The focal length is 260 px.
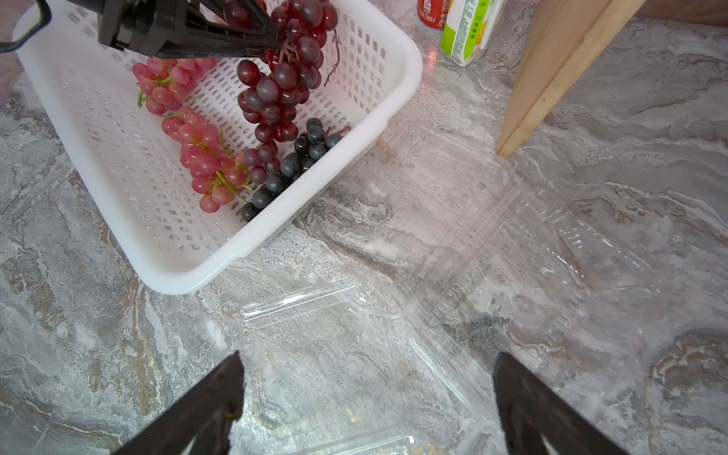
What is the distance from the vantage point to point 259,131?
0.264 meters

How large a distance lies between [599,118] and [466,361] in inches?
11.41

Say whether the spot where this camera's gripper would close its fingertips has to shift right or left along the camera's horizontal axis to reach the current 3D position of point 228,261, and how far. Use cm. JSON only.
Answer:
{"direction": "left", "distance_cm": 9.4}

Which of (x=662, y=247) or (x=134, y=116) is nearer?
(x=662, y=247)

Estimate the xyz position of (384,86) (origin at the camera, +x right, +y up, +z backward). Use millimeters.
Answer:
(20, 125, -251)

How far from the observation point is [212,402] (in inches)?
3.15

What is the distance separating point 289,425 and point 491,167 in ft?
1.053

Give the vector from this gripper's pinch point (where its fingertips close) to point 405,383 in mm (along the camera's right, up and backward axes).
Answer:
(39, -91, -147)

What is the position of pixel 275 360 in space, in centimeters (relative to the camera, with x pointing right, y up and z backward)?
(-9.0, -13.0, -25.8)

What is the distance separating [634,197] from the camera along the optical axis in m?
0.263

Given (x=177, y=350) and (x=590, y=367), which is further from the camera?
(x=177, y=350)

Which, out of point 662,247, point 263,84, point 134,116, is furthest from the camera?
point 134,116

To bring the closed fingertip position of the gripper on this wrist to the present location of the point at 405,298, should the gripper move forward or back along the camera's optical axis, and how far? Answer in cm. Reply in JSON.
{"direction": "forward", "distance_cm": 16.5}

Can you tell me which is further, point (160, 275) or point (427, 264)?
point (427, 264)

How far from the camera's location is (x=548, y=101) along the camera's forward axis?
7.79 inches

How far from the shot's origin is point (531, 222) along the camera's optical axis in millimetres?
267

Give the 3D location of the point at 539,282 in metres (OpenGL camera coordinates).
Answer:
(0.174, -0.054, -0.252)

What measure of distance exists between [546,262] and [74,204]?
56.0cm

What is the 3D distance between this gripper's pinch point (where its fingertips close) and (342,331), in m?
0.173

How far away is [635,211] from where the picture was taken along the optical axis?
10.22 inches

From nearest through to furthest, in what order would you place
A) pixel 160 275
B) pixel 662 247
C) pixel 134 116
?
pixel 160 275, pixel 662 247, pixel 134 116

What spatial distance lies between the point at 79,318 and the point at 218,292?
165 mm

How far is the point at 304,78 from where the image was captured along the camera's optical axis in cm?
23.0

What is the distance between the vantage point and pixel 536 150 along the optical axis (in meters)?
0.285

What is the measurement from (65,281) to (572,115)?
24.29 inches

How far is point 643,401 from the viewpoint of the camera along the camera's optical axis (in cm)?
22.2

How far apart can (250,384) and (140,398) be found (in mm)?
118
